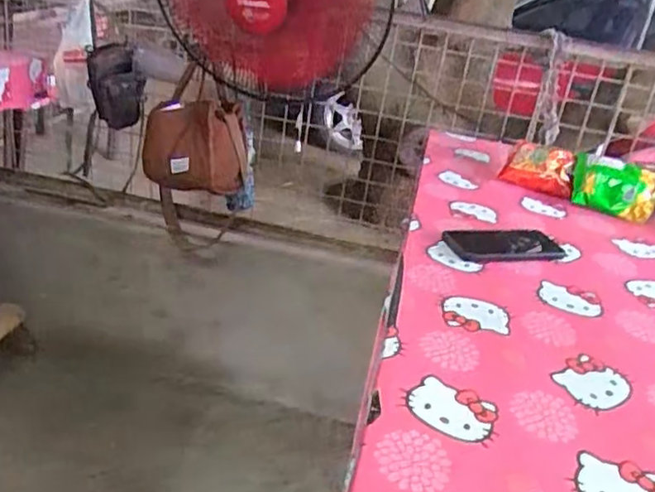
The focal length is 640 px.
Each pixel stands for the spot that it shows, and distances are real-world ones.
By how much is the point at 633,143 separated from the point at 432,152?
0.492m

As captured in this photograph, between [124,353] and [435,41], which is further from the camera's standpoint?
[124,353]

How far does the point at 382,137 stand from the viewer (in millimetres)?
1525

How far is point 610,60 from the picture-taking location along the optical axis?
1341mm

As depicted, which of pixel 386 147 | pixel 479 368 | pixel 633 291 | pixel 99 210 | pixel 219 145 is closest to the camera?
pixel 479 368

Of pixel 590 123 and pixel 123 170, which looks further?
pixel 123 170

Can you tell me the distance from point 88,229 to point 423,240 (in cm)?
114.0

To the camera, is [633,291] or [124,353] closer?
[633,291]

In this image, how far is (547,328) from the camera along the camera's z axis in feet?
2.431

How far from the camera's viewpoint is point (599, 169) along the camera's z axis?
1141mm

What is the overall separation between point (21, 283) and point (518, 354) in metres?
1.585

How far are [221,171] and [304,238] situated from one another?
0.329m

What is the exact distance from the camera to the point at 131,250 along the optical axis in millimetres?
1740

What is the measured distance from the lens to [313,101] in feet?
4.628

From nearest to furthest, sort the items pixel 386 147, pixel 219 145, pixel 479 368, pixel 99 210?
pixel 479 368 < pixel 219 145 < pixel 386 147 < pixel 99 210

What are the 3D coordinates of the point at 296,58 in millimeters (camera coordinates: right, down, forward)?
(-94, -565, 1932)

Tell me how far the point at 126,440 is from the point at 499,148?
4.281 feet

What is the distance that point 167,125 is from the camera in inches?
56.59

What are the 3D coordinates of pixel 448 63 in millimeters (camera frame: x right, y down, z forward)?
(279, -420, 1475)

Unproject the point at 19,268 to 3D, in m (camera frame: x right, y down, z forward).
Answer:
(-0.875, 0.065, 1.823)

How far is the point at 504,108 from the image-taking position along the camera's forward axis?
4.839 feet

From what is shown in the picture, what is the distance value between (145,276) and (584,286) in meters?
1.250

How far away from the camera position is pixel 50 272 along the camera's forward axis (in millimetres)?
1809
